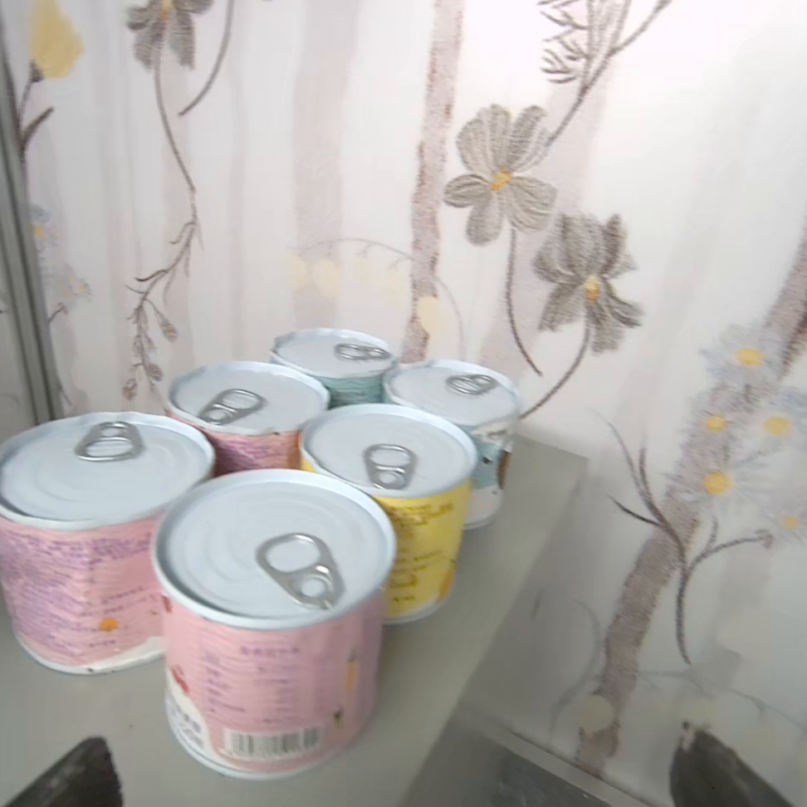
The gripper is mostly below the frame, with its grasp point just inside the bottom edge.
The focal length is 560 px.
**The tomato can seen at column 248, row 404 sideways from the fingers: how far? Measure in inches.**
2.5 inches to the left

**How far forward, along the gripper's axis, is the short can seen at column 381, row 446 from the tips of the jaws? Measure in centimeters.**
15.4 centimeters

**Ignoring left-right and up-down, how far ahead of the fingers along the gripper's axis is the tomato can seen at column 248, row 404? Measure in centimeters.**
17.9 centimeters

